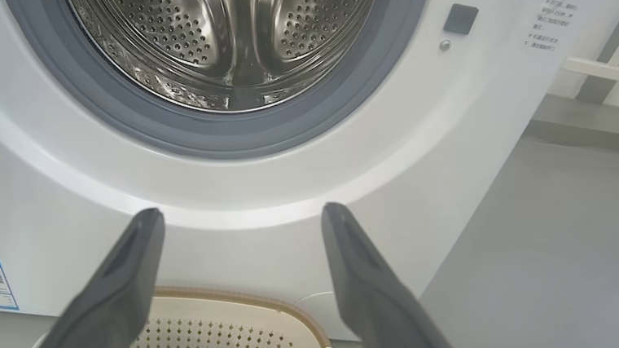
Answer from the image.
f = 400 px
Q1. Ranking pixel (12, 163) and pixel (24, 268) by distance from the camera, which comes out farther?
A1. pixel (24, 268)

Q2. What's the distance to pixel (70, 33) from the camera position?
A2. 30.2 cm

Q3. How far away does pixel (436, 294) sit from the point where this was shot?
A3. 70.6 cm

